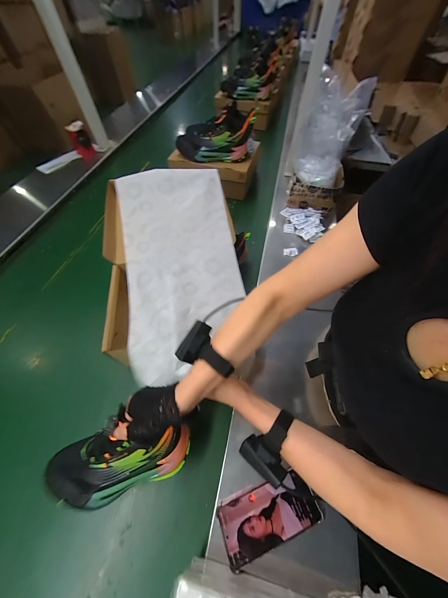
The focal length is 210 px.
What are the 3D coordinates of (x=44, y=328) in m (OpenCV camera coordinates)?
(-0.643, 0.106, 0.758)

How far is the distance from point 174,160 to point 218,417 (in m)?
0.875

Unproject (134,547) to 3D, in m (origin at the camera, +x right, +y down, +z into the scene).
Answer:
(-0.152, 0.421, 0.362)

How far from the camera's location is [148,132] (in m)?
1.109

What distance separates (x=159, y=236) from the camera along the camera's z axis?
20.90 inches

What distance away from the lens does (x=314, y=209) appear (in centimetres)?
76.7

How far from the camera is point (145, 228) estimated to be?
54.5 centimetres

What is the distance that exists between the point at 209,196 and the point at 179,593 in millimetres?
719

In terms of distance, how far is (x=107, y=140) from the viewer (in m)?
1.019

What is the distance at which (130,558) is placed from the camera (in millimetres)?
355

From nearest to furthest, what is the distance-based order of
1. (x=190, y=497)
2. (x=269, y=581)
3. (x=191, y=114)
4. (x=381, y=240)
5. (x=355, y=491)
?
(x=381, y=240), (x=355, y=491), (x=269, y=581), (x=190, y=497), (x=191, y=114)

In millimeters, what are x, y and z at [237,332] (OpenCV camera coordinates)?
(19, 48, 303)

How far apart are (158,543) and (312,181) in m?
0.984

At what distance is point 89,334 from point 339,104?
1.273 meters

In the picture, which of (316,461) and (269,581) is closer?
(316,461)

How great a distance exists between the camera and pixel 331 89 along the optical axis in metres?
0.709

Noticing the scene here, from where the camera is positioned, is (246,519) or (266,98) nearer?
(246,519)

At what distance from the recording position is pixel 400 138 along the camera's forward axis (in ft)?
3.448

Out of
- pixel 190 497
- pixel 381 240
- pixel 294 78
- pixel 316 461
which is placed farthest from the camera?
pixel 294 78

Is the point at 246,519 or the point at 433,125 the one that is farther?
the point at 433,125

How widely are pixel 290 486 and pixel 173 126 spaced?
1.603 metres

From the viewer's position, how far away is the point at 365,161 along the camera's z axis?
0.981 metres

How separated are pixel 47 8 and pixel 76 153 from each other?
409mm
